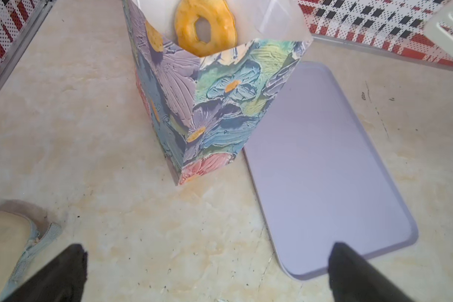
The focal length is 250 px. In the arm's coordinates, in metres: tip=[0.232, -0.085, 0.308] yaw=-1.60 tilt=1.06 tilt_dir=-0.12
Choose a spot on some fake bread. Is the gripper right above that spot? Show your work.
Fake bread: pixel (205, 24)
Where the gripper would land: (169, 287)
Offset right in the picture ≈ 0.020 m
Offset up in the picture ≈ 0.273 m
Picture right, in the arm's axes = (cos(yaw), sin(yaw)) = (cos(-1.60), sin(-1.60)) = (-0.029, -1.000)
Picture up, in the arm's axes = (-sin(yaw), cos(yaw)) = (1.000, -0.029)
Move = offset right × picture right + offset up × picture up = 0.020 × (-0.029, -1.000) + 0.273 × (1.000, -0.029) = (0.272, -0.028) m
Target = tip + move = (0.232, -0.085) + (0.272, -0.028) = (0.504, -0.113) m
Length of the move = √(0.272² + (-0.028)²) = 0.273 m
Lined up (within 0.02 m)? 0.273 ≥ 0.02, so no
